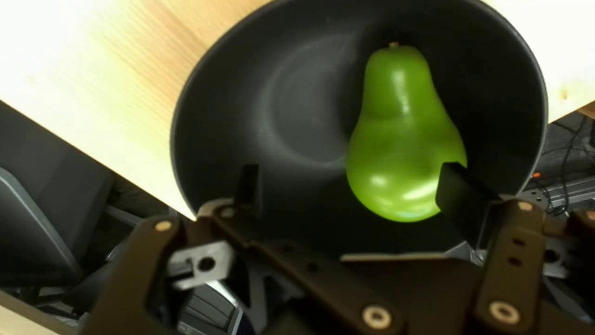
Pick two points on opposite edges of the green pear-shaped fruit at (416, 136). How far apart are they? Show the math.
Physical size ≈ 5.6 cm
Edges: (357, 123), (464, 147)
Size in the image = √((464 − 357)² + (147 − 123)²) = 110 px
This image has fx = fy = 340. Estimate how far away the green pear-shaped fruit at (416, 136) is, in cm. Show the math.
Distance = focal length × physical size / size in the image = 340 × 5.6 / 110 = 17.3 cm
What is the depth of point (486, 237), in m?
0.13
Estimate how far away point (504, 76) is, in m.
0.15
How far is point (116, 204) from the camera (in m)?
1.50
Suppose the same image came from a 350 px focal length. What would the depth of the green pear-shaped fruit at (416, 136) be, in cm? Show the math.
Distance = focal length × physical size / size in the image = 350 × 5.6 / 110 = 17.8 cm
